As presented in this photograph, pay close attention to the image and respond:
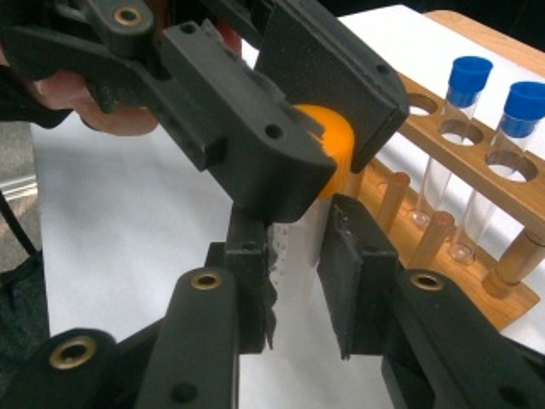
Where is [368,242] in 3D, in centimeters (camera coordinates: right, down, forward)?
(2.0, 0.8, 7.9)

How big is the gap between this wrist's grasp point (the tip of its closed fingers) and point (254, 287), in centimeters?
3.9

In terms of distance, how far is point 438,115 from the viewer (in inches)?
8.01

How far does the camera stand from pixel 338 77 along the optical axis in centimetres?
8.8

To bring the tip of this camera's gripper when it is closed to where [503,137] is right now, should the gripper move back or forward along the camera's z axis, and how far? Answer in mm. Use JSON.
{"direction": "forward", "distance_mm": 57}

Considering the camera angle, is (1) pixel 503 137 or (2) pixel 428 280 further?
(1) pixel 503 137

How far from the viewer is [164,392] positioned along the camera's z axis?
4.7cm

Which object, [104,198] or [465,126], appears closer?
[465,126]

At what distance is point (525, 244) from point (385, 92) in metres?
0.145

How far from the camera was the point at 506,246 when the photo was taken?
9.95 inches

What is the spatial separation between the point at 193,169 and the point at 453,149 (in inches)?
7.51

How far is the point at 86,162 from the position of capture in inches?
11.91

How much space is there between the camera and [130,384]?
6.3cm

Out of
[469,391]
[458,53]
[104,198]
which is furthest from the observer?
[458,53]

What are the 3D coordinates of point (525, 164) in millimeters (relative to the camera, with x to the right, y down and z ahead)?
(122, -19, 183)

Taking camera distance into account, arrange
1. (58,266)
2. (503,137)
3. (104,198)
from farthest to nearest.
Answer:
(104,198) > (58,266) > (503,137)

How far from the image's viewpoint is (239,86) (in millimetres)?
73

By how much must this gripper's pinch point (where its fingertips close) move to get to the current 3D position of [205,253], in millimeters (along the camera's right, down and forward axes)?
(-49, 26, 131)

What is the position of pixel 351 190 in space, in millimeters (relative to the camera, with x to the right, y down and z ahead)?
(47, -9, 224)

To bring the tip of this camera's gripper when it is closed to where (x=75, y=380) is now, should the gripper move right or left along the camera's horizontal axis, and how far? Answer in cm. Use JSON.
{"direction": "left", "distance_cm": 3.3}

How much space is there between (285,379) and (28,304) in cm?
20.7

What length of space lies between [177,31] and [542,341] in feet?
0.796

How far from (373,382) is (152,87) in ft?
0.593

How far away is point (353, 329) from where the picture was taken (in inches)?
3.27

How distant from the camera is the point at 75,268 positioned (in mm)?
235

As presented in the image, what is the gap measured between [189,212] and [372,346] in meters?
0.203

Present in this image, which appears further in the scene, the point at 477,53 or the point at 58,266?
the point at 477,53
